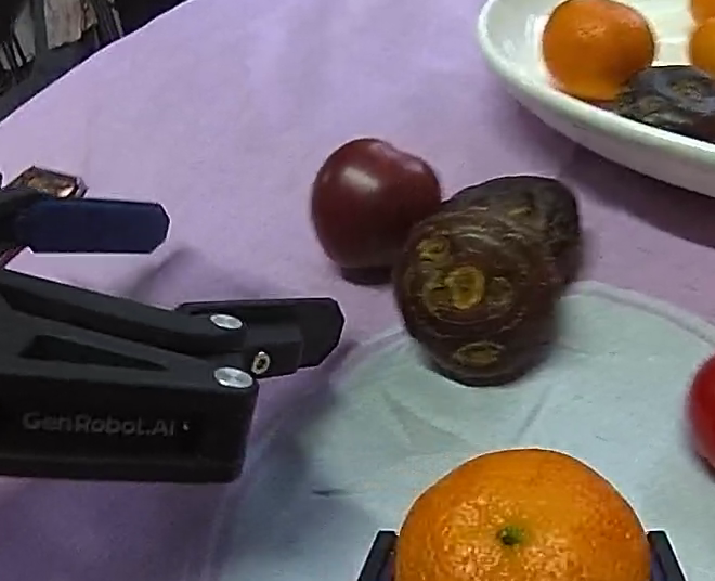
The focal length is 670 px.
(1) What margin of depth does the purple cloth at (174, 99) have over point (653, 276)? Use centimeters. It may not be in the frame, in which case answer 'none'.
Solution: Approx. 19.2 cm
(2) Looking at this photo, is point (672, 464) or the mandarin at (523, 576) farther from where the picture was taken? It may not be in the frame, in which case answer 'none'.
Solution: Point (672, 464)
